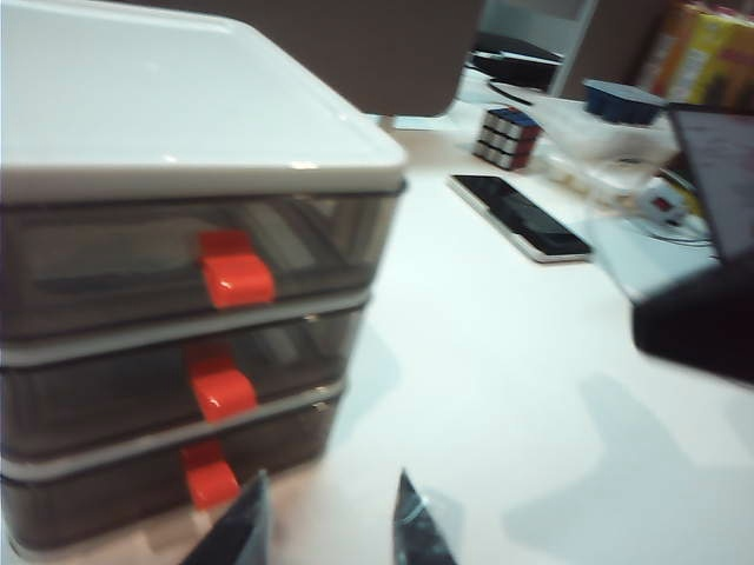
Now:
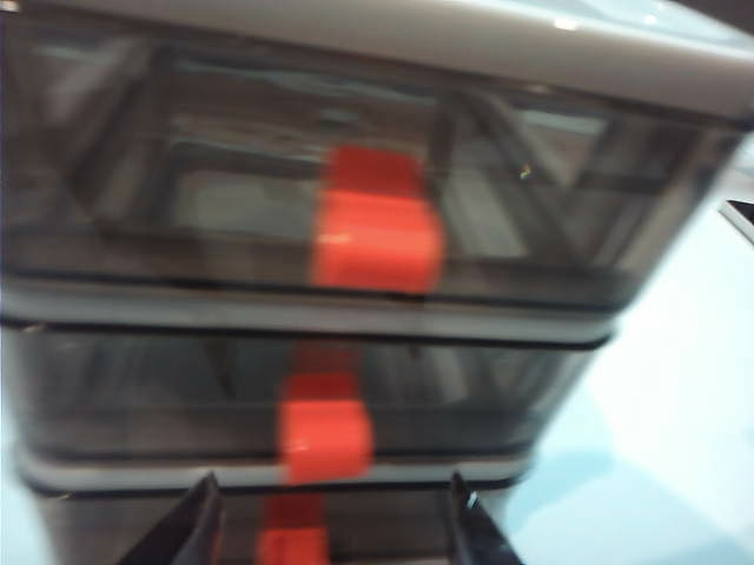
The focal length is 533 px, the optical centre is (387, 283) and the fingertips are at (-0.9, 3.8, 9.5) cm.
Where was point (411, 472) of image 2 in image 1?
[277, 407]
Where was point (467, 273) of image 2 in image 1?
[287, 282]
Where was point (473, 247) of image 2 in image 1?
[285, 265]
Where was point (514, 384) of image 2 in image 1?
[326, 339]
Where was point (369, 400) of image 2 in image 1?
[241, 368]
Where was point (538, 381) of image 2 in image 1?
[339, 334]
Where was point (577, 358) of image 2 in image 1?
[355, 315]
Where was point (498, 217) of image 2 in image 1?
[296, 241]
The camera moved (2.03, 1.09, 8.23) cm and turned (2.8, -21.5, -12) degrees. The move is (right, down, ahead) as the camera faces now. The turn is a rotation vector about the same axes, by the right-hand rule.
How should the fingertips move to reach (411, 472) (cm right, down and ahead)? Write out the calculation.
Match in image 1: (277, 407)
Lens distortion: small
Corrected for the turn = (277, 407) rotated by (-2.8, 21.5, 12) degrees = (452, 428)
Parallax in y = 428 − 472 = -44 px
Pixels from centre = 428 − 283 = 145 px
Depth = (focal length × move down − pixels from centre × move ahead) ÷ parallax = (533 × 1.09 − 145 × 8.23) ÷ (-44) = (580.97 − 1193.35) ÷ (-44) = -612.38 ÷ (-44) = 13.9 cm
Right of the camera = (x − centre x) × depth ÷ focal length = (411 − 387) × 13.9 ÷ 533 = 0.6 cm
Down from the camera = (y − centre y) × depth ÷ focal length = (472 − 283) × 13.9 ÷ 533 = 4.9 cm
From the fingertips = (right, down, depth) − fingertips = (0.6, 4.9, 13.9) − (-0.9, 3.8, 9.5) = (1.5, 1.1, 4.4) cm
Between the fingers? no
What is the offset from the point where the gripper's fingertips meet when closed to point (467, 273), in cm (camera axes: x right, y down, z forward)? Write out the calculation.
Match in image 1: (287, 282)
Lens distortion: small
Corrected for the turn = (287, 282) rotated by (-2.8, 21.5, 12) degrees = (488, 309)
Parallax in y = 309 − 273 = 36 px
Pixels from centre = 309 − 283 = 26 px
Depth = (focal length × move down − pixels from centre × move ahead) ÷ parallax = (533 × 1.09 − 26 × 8.23) ÷ 36 = (580.97 − 213.98) ÷ 36 = 366.99 ÷ 36 = 10.2 cm
Right of the camera = (x − centre x) × depth ÷ focal length = (467 − 387) × 10.2 ÷ 533 = 1.5 cm
Down from the camera = (y − centre y) × depth ÷ focal length = (273 − 283) × 10.2 ÷ 533 = -0.2 cm
From the fingertips = (right, down, depth) − fingertips = (1.5, -0.2, 10.2) − (-0.9, 3.8, 9.5) = (2.4, -4.0, 0.7) cm
Between the fingers? no
